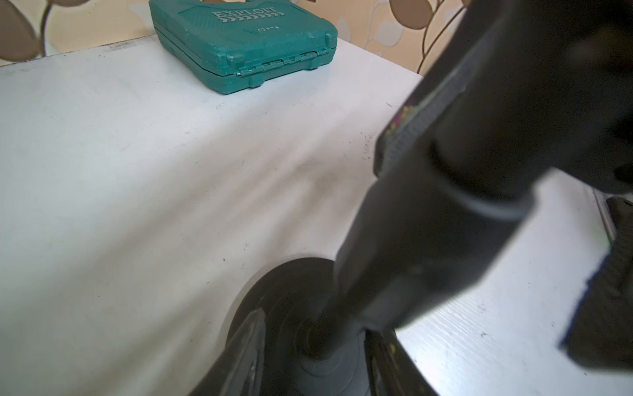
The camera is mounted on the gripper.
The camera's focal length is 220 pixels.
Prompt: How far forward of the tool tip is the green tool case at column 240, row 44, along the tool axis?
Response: 27.2 centimeters.

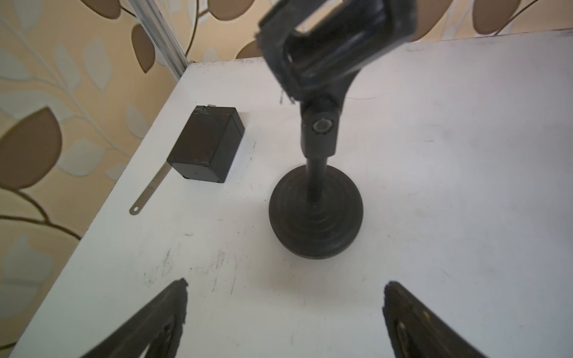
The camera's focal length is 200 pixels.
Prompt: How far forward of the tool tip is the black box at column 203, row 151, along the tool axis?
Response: 19.0 centimeters.

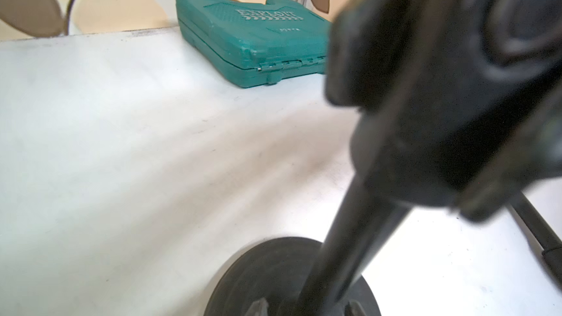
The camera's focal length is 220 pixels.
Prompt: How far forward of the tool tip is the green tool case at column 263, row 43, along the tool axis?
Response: 26.6 centimeters.

